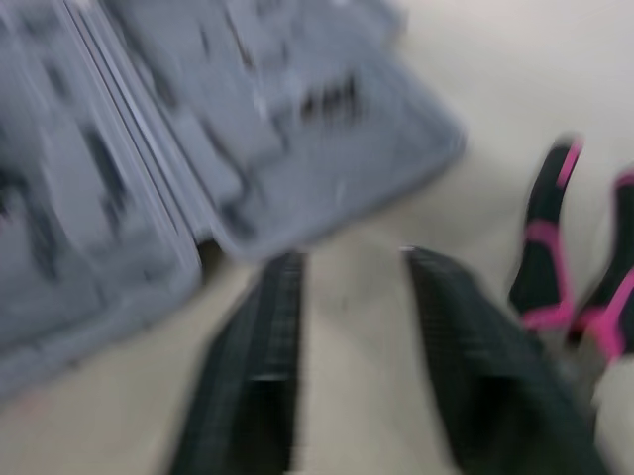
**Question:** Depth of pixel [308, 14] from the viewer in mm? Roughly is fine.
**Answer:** about 235 mm

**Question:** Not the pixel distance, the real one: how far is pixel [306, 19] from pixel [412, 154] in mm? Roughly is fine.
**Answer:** about 113 mm

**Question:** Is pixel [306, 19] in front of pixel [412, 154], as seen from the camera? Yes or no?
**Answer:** no

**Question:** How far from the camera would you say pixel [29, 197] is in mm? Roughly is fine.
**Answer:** about 158 mm

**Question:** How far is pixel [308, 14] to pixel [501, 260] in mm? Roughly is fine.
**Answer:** about 182 mm

